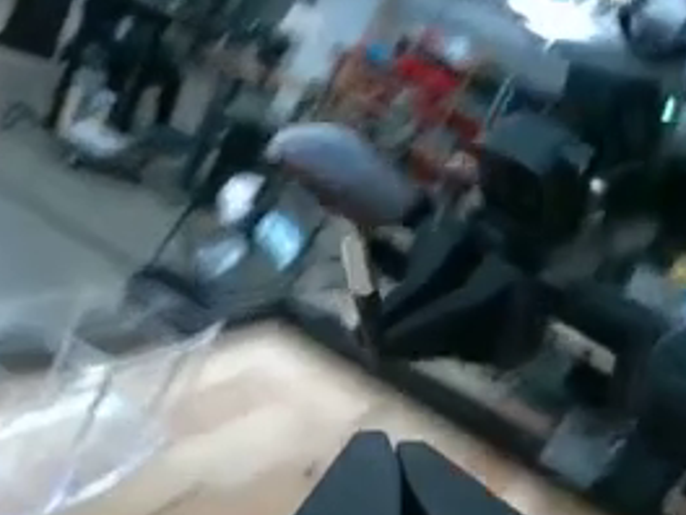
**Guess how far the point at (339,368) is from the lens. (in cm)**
53.6 centimeters

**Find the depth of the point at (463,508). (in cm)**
8.2 centimeters

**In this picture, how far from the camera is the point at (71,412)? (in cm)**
38.4 centimeters

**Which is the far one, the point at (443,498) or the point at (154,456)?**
the point at (154,456)

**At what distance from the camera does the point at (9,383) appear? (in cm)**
38.4 centimeters

